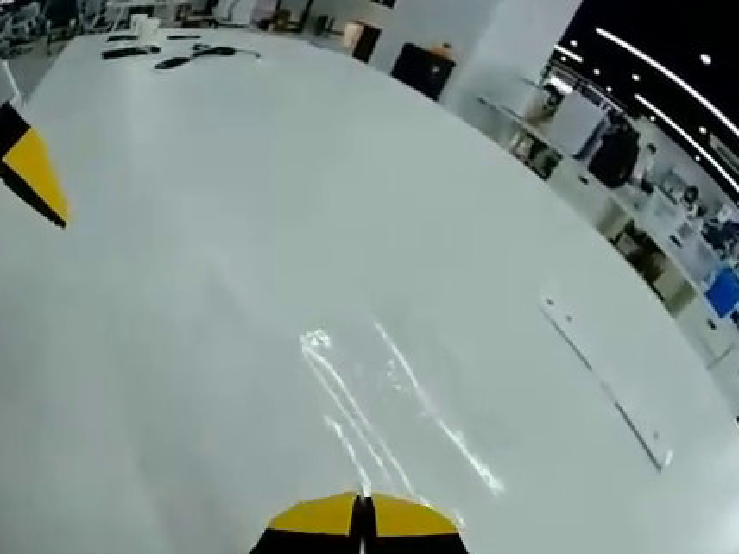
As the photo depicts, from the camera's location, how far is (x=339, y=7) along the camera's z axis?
4.252m

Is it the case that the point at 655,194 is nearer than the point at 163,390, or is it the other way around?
the point at 163,390

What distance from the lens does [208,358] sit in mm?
212

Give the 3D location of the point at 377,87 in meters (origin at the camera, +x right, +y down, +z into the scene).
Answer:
(0.027, -0.581, 1.008)

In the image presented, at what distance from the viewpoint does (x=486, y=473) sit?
22.5 cm

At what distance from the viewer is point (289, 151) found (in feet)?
1.519

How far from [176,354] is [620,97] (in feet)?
17.143

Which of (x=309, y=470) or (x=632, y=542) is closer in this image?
(x=309, y=470)

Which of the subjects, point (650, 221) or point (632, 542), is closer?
point (632, 542)

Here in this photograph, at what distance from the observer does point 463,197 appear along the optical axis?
22.46 inches

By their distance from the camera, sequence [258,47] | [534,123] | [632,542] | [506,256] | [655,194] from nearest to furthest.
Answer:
[632,542]
[506,256]
[258,47]
[655,194]
[534,123]

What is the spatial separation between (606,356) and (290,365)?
42.0 centimetres

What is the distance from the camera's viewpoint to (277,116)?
0.548 m

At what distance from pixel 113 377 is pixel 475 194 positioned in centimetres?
58.9

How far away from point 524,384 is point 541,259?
0.283 meters

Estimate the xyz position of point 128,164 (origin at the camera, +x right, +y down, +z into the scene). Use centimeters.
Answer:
(-25.8, -13.1, 32.3)

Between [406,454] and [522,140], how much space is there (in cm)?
261.3

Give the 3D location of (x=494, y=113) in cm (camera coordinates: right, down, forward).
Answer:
(84.4, -113.2, 221.1)

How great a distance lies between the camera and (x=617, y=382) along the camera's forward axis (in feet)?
1.252

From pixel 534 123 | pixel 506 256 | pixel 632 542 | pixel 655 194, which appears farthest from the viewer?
pixel 534 123

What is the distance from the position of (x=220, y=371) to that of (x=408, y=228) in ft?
0.915

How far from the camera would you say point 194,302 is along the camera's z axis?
23.7 centimetres

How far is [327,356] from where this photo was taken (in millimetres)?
249
